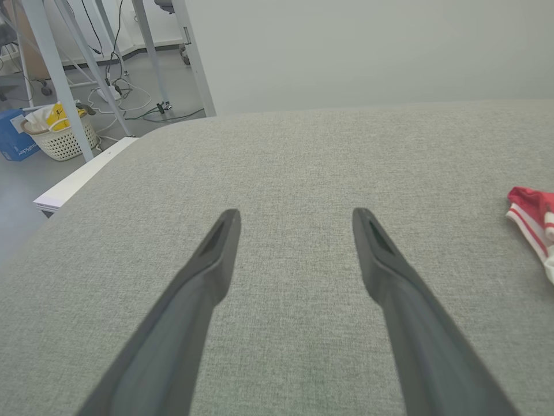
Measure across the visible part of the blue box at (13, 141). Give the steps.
Physical size ≈ 22.8 cm
Opposite edges: (0, 113), (22, 159)
Apparent size = √((22 − 0)² + (159 − 113)²) = 51 px
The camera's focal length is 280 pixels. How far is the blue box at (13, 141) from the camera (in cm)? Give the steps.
Distance = focal length × physical size ÷ apparent size = 280 × 22.8 ÷ 51 = 125.2 cm
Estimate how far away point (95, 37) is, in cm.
232.8
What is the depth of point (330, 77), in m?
0.61
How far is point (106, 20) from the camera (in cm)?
209.4
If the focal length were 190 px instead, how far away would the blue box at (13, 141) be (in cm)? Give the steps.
Distance = focal length × physical size ÷ apparent size = 190 × 22.8 ÷ 51 = 84.9 cm
